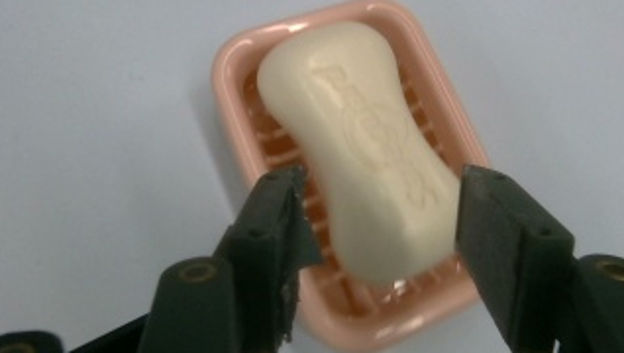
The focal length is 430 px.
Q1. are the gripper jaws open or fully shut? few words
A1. open, with a gap between them

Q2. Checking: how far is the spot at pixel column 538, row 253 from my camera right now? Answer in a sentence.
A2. The distance from the camera to the spot at pixel column 538, row 253 is 70mm.

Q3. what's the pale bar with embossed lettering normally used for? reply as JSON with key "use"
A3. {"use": "washing hands or body"}

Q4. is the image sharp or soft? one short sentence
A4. The image is a bit soft and blurry.

